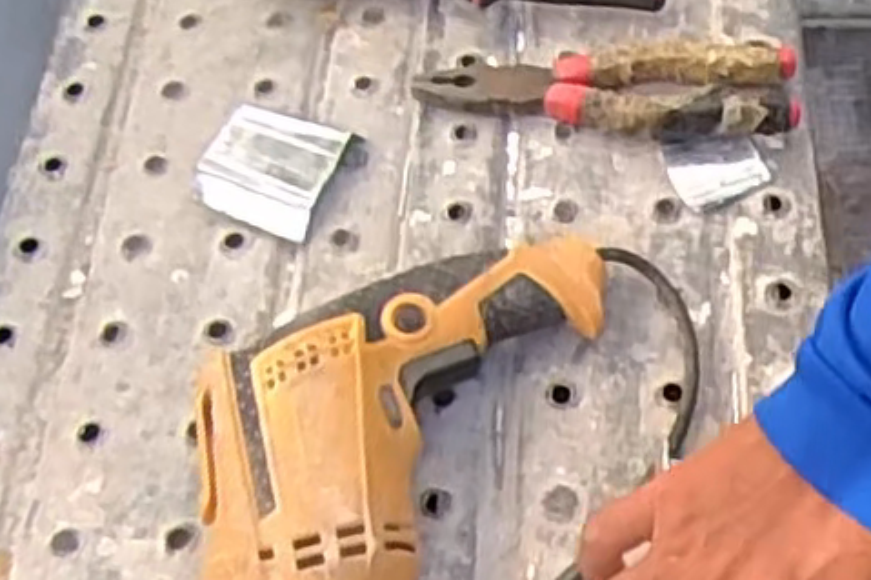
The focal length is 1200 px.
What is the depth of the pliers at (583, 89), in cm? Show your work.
Opposite edges: (412, 89), (788, 91)
Real size parallel to the image plane ≈ 19.3 cm
Apparent size = √((788 - 412)² + (91 - 89)²) = 376 px
Distance = focal length × real size / apparent size = 1200 × 19.3 / 376 = 61.6 cm
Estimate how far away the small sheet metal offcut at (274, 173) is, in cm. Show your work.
Opposite edges: (211, 139), (324, 190)
Real size parallel to the image plane ≈ 6.2 cm
Apparent size = √((324 - 211)² + (190 - 139)²) = 124 px
Distance = focal length × real size / apparent size = 1200 × 6.2 / 124 = 60.0 cm
